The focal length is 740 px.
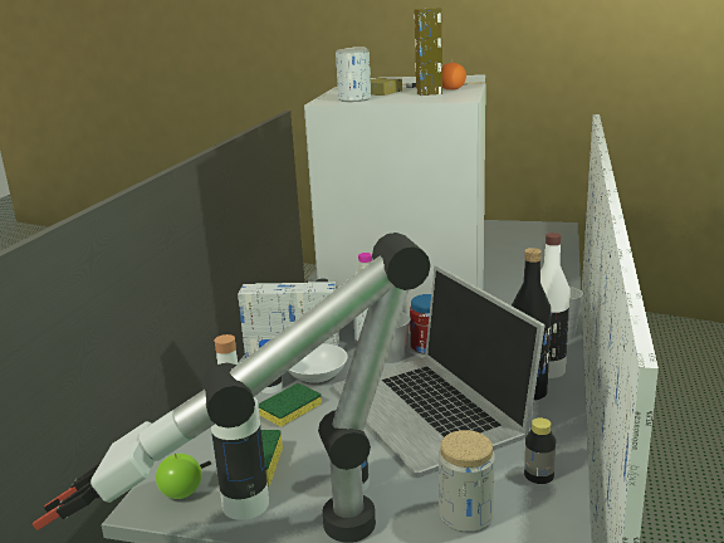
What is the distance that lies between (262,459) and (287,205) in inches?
60.87

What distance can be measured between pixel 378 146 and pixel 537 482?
0.784 metres

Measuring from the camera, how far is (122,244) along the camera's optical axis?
1627 millimetres

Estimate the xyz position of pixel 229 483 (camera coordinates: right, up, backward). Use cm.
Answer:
(-20.6, -33.0, -115.2)

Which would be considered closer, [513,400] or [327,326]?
[327,326]

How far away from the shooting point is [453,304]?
4.958 ft

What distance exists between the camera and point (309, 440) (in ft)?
4.496

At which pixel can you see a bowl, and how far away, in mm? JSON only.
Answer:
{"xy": [319, 363], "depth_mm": 1632}

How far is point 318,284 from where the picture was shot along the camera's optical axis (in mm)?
1653

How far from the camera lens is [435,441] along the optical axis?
132.7cm

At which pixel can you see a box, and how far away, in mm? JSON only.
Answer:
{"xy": [385, 86], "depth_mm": 1708}

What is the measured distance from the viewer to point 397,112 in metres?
1.590

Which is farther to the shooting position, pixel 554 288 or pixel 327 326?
pixel 554 288

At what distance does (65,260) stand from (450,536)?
2.910 ft

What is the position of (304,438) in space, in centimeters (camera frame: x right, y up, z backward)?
(-10.7, -31.0, -137.9)

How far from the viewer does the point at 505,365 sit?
1.370 meters

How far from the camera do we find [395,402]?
1.456m

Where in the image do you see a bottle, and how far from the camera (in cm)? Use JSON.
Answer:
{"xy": [539, 453], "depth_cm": 120.0}

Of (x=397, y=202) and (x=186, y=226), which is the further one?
(x=186, y=226)

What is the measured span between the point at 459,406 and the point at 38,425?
79.7cm

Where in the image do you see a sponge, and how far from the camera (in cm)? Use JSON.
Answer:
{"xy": [289, 404], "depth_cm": 144.7}
